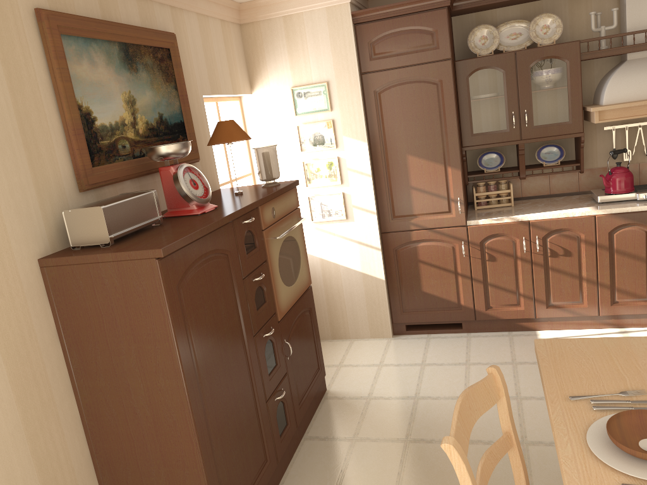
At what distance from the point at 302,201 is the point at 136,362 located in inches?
90.0

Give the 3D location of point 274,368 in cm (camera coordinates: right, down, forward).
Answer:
(-24, 62, 276)

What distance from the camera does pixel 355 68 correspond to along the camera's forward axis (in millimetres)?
3758

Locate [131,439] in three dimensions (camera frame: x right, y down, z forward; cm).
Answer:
(-72, 73, 209)

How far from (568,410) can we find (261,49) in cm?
313

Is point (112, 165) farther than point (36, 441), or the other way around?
point (112, 165)

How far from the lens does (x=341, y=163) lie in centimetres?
395

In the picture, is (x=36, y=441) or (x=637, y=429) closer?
(x=637, y=429)

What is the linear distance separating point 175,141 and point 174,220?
676 millimetres

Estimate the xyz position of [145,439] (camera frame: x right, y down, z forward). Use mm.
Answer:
(-660, 730, 2073)

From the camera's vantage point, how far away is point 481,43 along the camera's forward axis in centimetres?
393

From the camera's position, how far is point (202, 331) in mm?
2112

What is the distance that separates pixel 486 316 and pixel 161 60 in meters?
2.72

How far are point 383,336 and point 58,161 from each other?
2732 millimetres

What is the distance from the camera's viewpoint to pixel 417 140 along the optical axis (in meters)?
3.81

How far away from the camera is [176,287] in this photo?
196 centimetres

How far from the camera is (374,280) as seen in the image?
162 inches

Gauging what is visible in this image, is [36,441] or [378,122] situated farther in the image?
[378,122]

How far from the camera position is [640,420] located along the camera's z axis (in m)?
1.48

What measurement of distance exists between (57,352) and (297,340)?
1353 millimetres

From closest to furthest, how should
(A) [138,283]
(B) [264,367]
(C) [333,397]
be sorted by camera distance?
(A) [138,283]
(B) [264,367]
(C) [333,397]

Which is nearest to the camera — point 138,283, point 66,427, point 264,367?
point 138,283

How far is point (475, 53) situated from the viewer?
392cm
